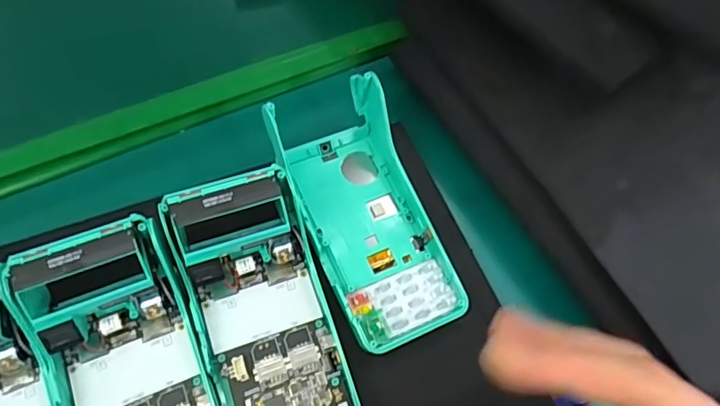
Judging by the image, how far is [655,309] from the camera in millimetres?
318

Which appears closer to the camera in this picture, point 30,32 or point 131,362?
point 131,362

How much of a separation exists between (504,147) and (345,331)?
0.542ft

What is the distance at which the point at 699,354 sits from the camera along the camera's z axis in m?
0.308

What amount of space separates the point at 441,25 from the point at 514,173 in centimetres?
12.6

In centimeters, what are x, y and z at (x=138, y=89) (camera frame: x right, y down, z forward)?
(-23.8, -12.2, 55.9)

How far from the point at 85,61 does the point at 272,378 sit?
421mm

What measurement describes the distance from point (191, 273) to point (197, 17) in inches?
15.18

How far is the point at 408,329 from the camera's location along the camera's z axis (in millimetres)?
325

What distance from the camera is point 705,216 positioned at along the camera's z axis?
35.0 cm

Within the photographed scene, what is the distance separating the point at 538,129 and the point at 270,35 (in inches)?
9.20

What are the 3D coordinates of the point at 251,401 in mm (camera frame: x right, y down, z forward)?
(-61, 112, 294)

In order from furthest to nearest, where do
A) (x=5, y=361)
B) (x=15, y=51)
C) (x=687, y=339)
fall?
1. (x=15, y=51)
2. (x=687, y=339)
3. (x=5, y=361)

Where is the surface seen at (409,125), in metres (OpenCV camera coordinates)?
(0.038, -0.059, 0.399)

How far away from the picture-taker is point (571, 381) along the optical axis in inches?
6.67

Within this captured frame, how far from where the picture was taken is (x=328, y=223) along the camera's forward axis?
350 millimetres

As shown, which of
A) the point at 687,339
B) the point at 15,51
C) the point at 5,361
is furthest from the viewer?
the point at 15,51

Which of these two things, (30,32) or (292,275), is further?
(30,32)

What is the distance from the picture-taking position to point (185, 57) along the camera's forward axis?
57.7cm

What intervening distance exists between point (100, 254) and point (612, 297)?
0.299 metres

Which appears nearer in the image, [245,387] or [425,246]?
[245,387]

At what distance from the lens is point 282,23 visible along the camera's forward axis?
440 mm

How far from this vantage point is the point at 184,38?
1.893ft
